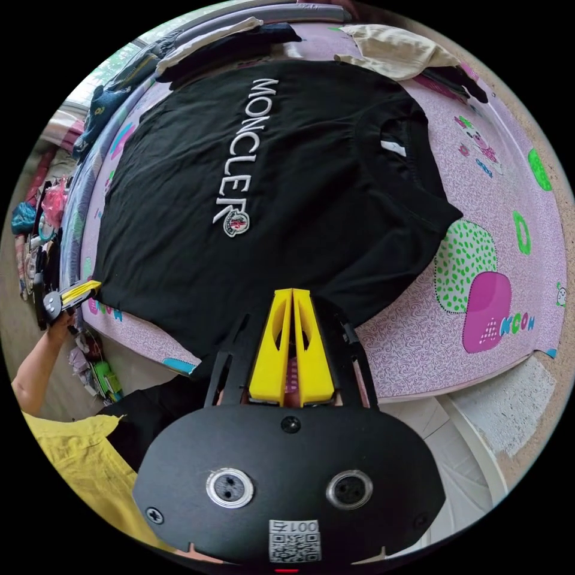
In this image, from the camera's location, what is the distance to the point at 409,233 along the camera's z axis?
0.523 ft

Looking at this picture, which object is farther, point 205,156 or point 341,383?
point 205,156

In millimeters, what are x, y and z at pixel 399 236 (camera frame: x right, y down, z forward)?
(128, -65, 165)

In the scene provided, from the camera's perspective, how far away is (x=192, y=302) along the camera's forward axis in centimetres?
22.4

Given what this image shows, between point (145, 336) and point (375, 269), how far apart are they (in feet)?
1.35

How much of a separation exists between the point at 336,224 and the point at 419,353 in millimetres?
202

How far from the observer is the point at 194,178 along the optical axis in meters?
0.20

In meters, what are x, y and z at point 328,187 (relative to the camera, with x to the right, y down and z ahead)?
(0.047, -0.127, 0.177)

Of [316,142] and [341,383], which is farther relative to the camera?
[316,142]

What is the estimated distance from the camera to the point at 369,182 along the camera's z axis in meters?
0.17

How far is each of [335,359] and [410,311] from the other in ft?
0.56

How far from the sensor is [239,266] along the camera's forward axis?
0.21 m

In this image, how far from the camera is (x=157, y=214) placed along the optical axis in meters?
0.22

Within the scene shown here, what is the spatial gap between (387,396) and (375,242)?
212mm

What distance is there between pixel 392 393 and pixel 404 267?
0.18 metres

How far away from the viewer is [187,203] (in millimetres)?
209

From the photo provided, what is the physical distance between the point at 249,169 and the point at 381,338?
0.28 m

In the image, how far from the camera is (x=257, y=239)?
0.658 feet

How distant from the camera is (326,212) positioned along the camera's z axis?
7.23 inches

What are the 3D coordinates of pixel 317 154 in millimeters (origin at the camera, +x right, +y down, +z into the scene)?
(36, -177, 171)
